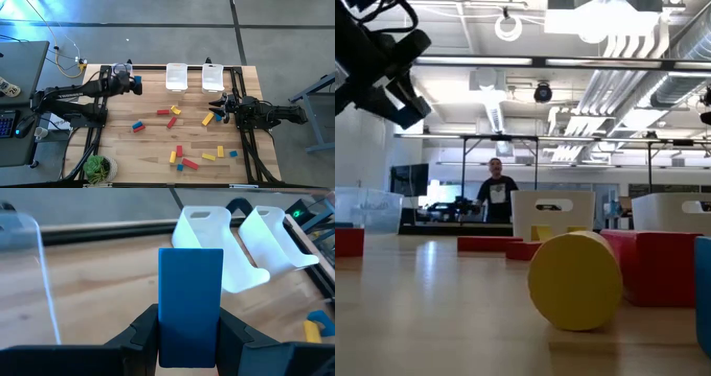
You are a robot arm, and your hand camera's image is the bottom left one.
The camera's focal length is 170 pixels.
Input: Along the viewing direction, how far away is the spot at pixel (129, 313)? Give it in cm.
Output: Depth: 28.5 cm.
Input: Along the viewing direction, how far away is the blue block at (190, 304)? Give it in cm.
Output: Depth: 8.1 cm.
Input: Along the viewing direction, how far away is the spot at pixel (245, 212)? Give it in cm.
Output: Depth: 52.9 cm.
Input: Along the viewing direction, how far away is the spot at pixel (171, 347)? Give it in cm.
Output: Depth: 8.4 cm.
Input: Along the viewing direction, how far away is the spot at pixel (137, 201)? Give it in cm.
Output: Depth: 170.8 cm.
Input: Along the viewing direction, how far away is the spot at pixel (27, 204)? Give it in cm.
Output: Depth: 124.3 cm.
